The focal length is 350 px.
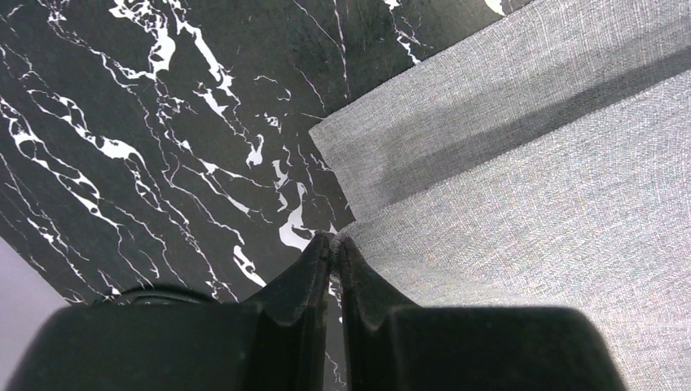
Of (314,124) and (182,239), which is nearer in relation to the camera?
(314,124)

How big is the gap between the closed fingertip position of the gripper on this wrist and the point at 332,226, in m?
0.08

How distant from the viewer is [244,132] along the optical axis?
211 mm

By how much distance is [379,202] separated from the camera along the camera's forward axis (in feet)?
0.66

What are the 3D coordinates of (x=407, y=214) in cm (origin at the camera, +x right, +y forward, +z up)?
(3.7, 19.1, -0.8)

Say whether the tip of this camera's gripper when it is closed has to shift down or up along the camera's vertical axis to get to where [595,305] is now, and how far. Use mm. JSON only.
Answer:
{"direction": "down", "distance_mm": 47}

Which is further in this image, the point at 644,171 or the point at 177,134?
the point at 177,134

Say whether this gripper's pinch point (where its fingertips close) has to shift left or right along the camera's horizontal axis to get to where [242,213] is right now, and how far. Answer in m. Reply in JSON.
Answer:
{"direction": "left", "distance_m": 0.063}

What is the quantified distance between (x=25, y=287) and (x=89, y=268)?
0.07 meters

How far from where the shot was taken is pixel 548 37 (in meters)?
0.15

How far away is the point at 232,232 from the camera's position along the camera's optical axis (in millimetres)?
248

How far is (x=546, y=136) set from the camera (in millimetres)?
168

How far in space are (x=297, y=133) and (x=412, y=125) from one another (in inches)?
2.59

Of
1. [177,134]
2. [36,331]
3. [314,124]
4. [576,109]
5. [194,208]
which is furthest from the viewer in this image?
[36,331]

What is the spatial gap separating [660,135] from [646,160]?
0.01 metres

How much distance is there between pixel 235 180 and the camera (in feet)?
0.75

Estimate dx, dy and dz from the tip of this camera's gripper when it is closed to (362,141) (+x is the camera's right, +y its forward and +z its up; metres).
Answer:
(0.015, 0.043, 0.049)

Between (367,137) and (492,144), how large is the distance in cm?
6.3

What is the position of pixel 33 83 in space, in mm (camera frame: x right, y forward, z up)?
(-201, 229, 76)

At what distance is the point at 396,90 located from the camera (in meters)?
0.18

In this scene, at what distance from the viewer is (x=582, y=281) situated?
202 mm

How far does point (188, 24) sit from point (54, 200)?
19.1cm

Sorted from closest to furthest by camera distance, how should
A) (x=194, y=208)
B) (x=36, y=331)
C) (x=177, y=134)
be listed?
(x=177, y=134), (x=194, y=208), (x=36, y=331)

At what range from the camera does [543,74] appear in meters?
0.16

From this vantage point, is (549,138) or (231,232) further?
(231,232)

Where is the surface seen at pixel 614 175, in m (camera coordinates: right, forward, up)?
(0.138, 0.175, 0.012)

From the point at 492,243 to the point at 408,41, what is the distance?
0.12m
